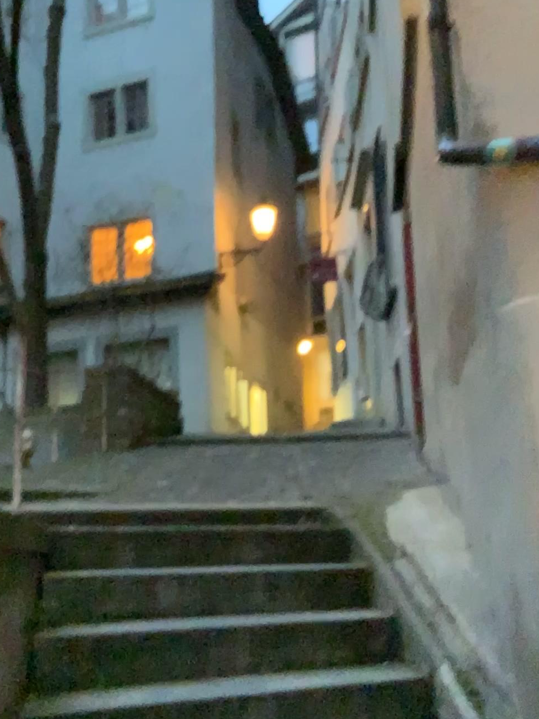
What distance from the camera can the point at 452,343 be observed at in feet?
13.1

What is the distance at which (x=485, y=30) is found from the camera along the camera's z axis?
2.96 m

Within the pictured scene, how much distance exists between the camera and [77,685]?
2729mm

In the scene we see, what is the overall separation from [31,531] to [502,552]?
1480mm

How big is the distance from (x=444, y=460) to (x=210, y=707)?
2027 millimetres

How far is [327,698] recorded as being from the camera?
2.94 meters

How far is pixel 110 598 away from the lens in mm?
3247

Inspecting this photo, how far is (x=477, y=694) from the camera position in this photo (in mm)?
2994

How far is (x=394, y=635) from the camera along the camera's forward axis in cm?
336

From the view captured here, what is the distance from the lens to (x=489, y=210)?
3.00 m

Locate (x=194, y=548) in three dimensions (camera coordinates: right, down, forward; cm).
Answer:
(-33, 82, 385)

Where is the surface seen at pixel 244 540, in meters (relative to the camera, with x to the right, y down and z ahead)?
(-0.11, 0.82, 4.02)

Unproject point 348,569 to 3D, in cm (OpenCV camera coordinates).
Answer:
(34, 90, 380)

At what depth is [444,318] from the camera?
4021mm

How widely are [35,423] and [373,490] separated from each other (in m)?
1.72

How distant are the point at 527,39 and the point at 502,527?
156 centimetres
